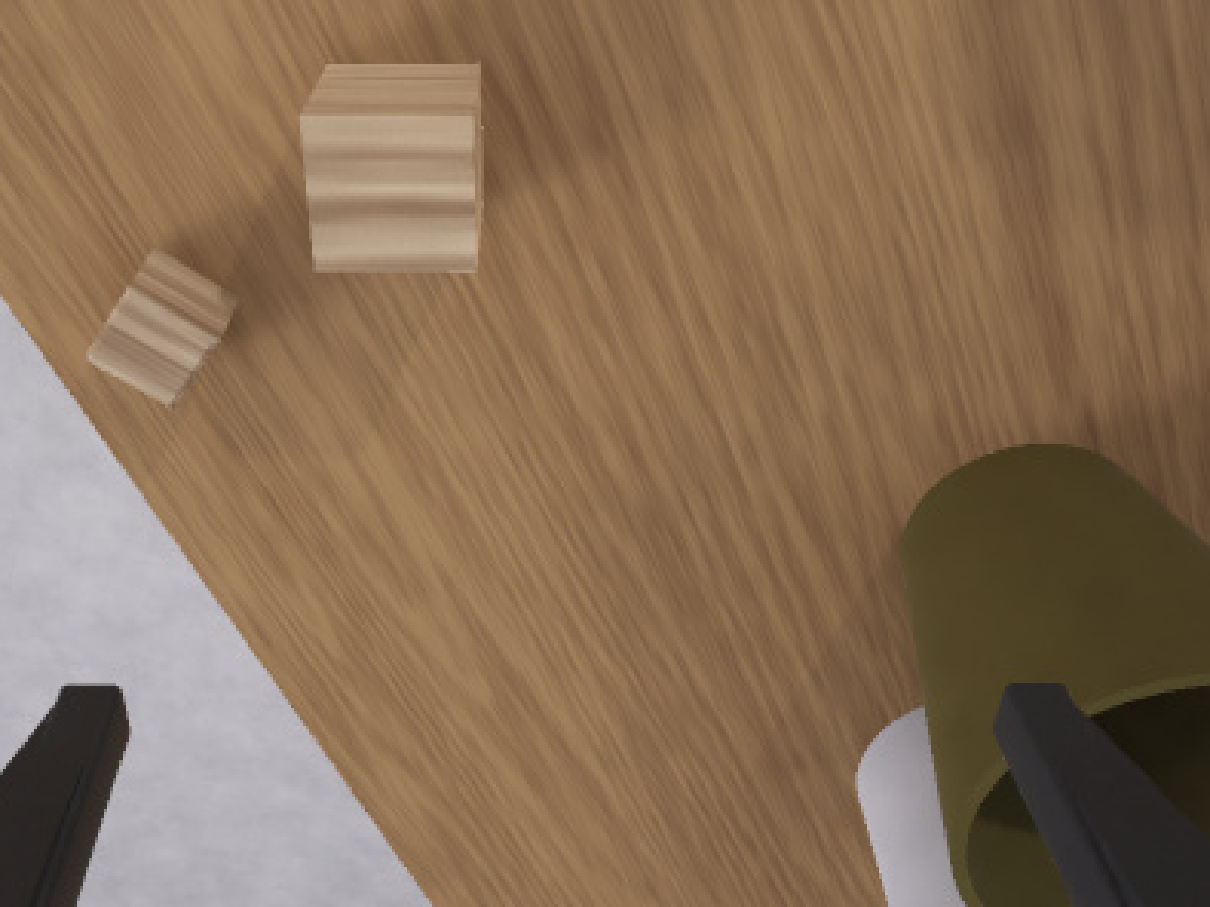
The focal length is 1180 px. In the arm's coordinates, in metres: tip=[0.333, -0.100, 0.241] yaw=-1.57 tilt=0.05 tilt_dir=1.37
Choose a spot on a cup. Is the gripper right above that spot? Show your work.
Cup: at (1089, 620)
Going straight down, the gripper lands at: (550, 202)
Offset right in the image: about 0.102 m
Offset up in the image: about -0.055 m
Image right, in the arm's axes = (cos(yaw), sin(yaw)) = (cos(-1.57), sin(-1.57)) = (0.001, -1.000)
Image up, in the arm's axes = (-sin(yaw), cos(yaw)) = (1.000, 0.001)
Move = offset right * image right + offset up * image up = 0.102 * (0.001, -1.000) + (-0.055) * (1.000, 0.001) = (-0.055, -0.102) m
Target = tip + move = (0.333, -0.100) + (-0.055, -0.102) = (0.278, -0.202) m
Distance to move = sqrt((-0.055)^2 + (-0.102)^2) = 0.116 m
Lined up (within 0.02 m)? 0.116 >= 0.02, so no
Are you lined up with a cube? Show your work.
Cube: at (393, 166)
Going straight down, the gripper lands at: (550, 202)
Offset right in the image: about -0.031 m
Offset up in the image: about 0.021 m
Image right, in the arm's axes = (cos(yaw), sin(yaw)) = (cos(-1.57), sin(-1.57)) = (0.001, -1.000)
Image up, in the arm's axes = (-sin(yaw), cos(yaw)) = (1.000, 0.001)
Move = offset right * image right + offset up * image up = -0.031 * (0.001, -1.000) + 0.021 * (1.000, 0.001) = (0.021, 0.031) m
Target = tip + move = (0.333, -0.100) + (0.021, 0.031) = (0.354, -0.069) m
Distance to move = sqrt(0.021^2 + 0.031^2) = 0.037 m
Lined up (within 0.02 m)? 0.037 >= 0.02, so no
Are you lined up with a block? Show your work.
Block: at (163, 329)
Going straight down, the gripper lands at: (550, 202)
Offset right in the image: about -0.083 m
Offset up in the image: about -0.021 m
Image right, in the arm's axes = (cos(yaw), sin(yaw)) = (cos(-1.57), sin(-1.57)) = (0.001, -1.000)
Image up, in the arm's axes = (-sin(yaw), cos(yaw)) = (1.000, 0.001)
Move = offset right * image right + offset up * image up = -0.083 * (0.001, -1.000) + (-0.021) * (1.000, 0.001) = (-0.021, 0.083) m
Target = tip + move = (0.333, -0.100) + (-0.021, 0.083) = (0.312, -0.017) m
Distance to move = sqrt((-0.021)^2 + 0.083^2) = 0.086 m
Lined up (within 0.02 m)? 0.086 >= 0.02, so no
